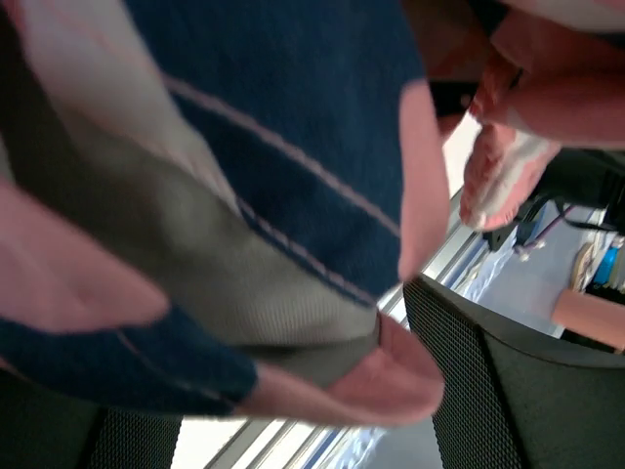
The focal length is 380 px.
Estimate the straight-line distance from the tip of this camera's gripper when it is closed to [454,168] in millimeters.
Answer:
174

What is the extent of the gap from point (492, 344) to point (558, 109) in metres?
0.054

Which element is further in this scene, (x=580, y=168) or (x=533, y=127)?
(x=580, y=168)

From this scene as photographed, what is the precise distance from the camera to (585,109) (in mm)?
80

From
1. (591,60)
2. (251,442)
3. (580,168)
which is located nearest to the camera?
(591,60)

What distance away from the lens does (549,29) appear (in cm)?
8.0

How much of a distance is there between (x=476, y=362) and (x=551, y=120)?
59mm

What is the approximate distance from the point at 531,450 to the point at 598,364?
0.077 ft

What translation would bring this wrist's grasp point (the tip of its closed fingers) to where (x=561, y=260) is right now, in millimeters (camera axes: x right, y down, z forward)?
(394, 19, 450)

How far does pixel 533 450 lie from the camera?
0.072 meters

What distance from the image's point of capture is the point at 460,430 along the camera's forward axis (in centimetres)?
10.2

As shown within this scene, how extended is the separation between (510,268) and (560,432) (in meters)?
0.403

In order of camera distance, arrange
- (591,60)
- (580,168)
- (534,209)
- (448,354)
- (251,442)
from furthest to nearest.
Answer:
(534,209), (580,168), (251,442), (448,354), (591,60)

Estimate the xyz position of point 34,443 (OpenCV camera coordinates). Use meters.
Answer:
(-0.045, 0.034, 0.062)

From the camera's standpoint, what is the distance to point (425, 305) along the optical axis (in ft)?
0.431

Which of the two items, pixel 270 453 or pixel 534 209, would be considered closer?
pixel 270 453

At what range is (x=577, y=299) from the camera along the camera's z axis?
619mm

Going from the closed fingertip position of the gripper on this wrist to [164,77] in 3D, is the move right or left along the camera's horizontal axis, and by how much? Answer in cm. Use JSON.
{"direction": "left", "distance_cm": 1.8}

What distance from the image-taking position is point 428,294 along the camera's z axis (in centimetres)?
13.0

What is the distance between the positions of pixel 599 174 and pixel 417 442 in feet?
0.962

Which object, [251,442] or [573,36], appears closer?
[573,36]

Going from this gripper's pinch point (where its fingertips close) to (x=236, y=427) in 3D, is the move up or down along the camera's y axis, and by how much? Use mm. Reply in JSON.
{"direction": "down", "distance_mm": 76}

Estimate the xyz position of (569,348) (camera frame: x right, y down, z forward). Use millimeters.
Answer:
(54, 23, 80)

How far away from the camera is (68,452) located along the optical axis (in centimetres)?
7.0

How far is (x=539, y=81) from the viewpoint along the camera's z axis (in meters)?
0.087

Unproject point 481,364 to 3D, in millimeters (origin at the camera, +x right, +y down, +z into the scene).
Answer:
(39, 30, 89)
